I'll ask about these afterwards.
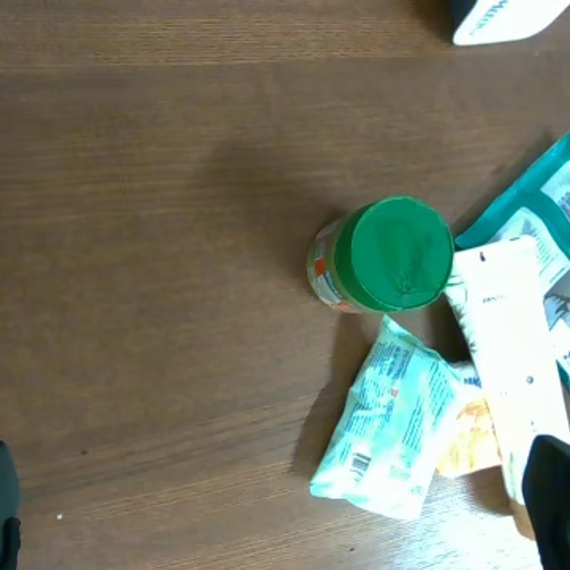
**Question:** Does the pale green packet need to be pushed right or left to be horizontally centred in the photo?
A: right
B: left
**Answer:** B

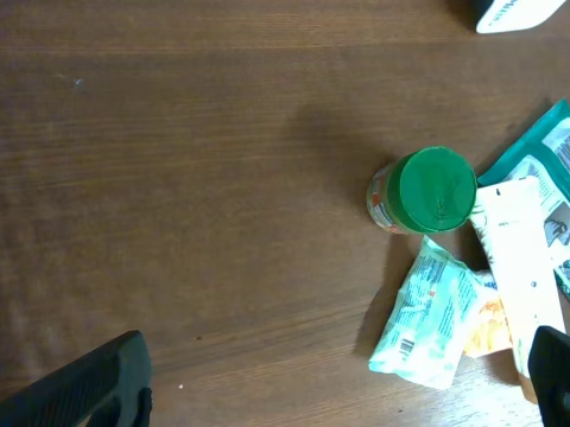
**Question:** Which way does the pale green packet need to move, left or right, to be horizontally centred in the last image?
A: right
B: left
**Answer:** B

